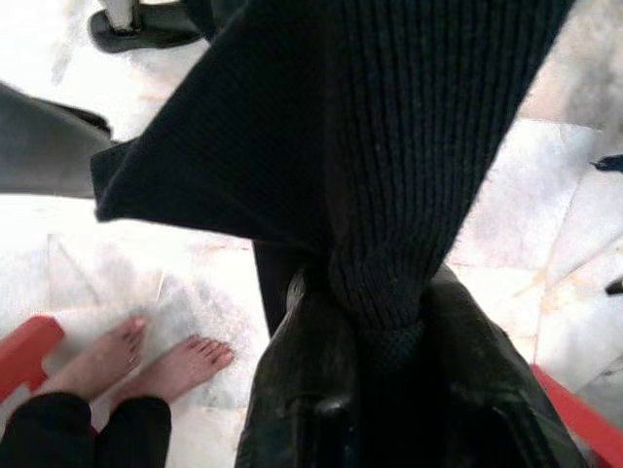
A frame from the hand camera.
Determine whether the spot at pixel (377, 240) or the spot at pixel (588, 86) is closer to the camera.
the spot at pixel (377, 240)

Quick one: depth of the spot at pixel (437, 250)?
2.4 in

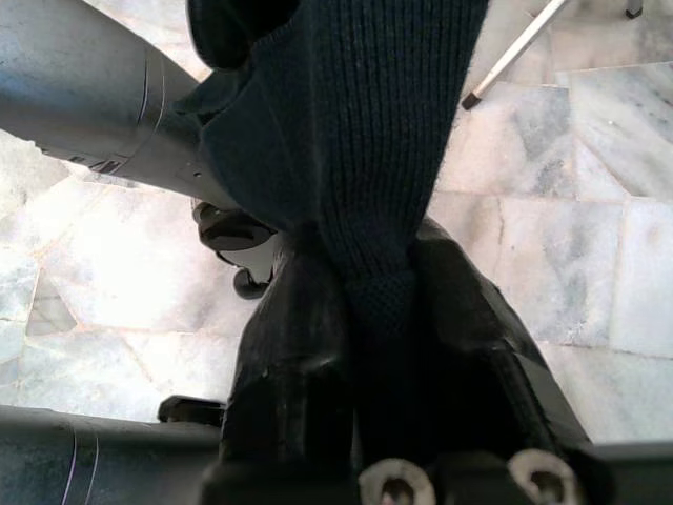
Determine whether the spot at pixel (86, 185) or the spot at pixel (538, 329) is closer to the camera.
the spot at pixel (538, 329)

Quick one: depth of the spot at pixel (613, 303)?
29.4 in

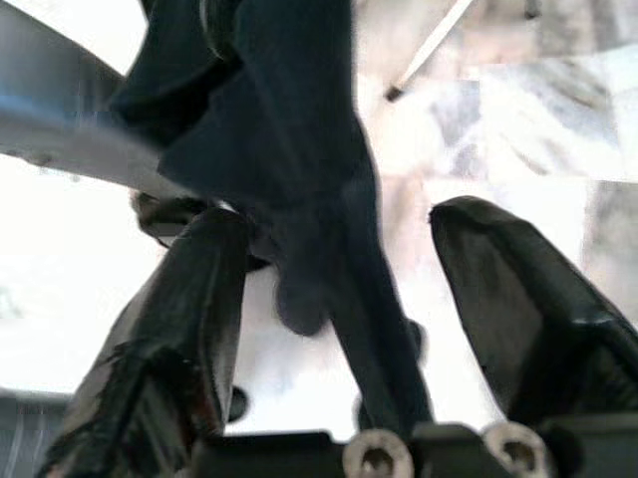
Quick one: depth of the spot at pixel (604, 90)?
35.7 in

